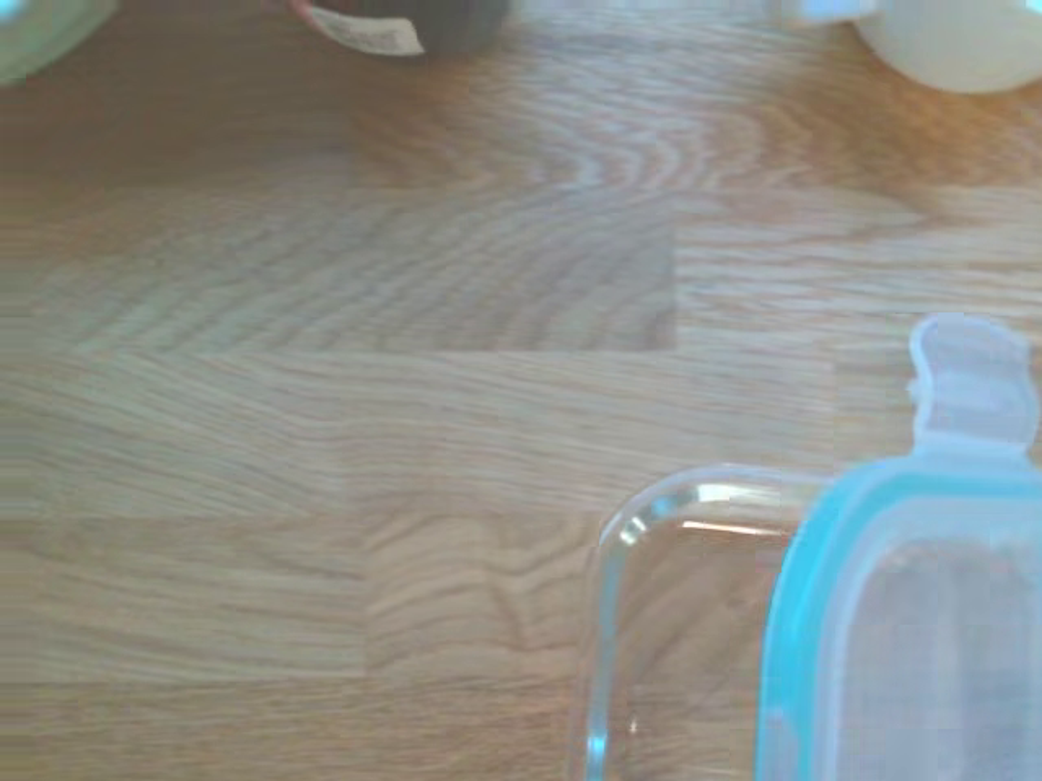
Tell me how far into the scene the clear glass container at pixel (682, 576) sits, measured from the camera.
31.0 cm
